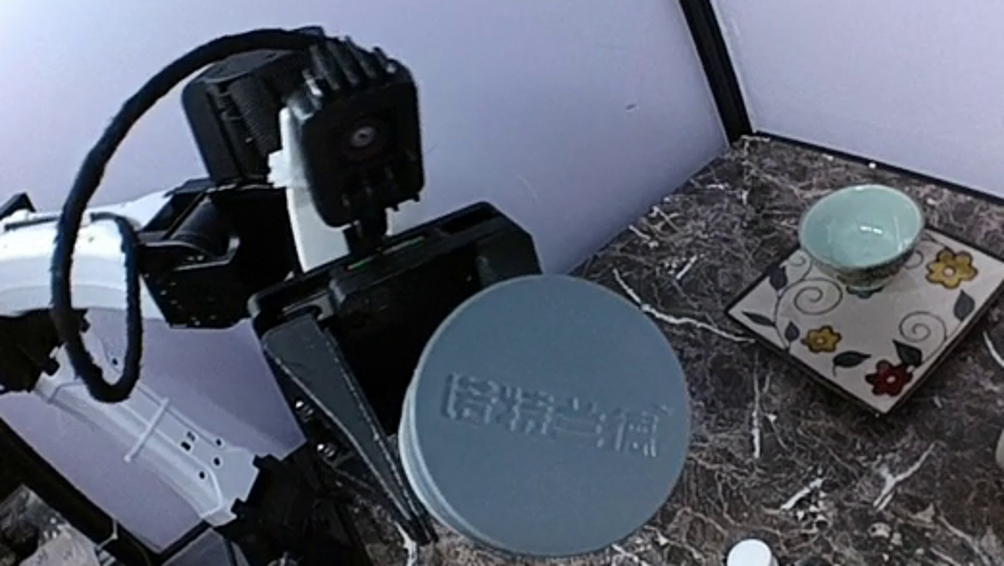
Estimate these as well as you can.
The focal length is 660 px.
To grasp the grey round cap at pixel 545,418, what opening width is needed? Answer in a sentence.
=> The span of the grey round cap at pixel 545,418 from edge to edge is 49 mm.
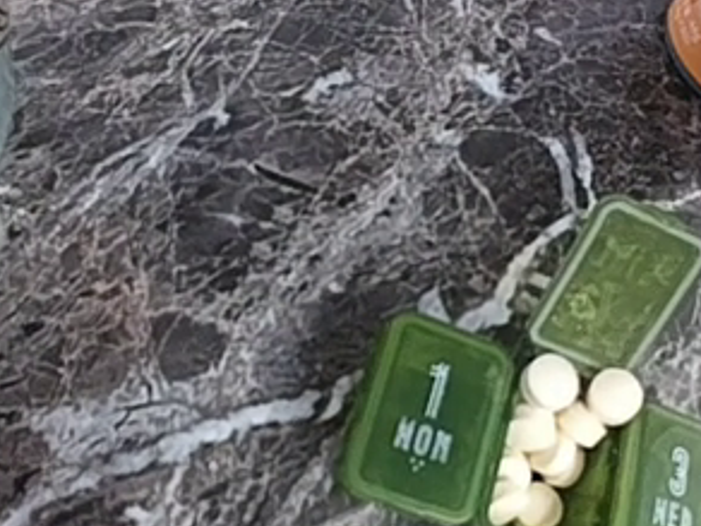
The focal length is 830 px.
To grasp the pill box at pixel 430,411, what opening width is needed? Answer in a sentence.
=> The span of the pill box at pixel 430,411 from edge to edge is 31 mm.
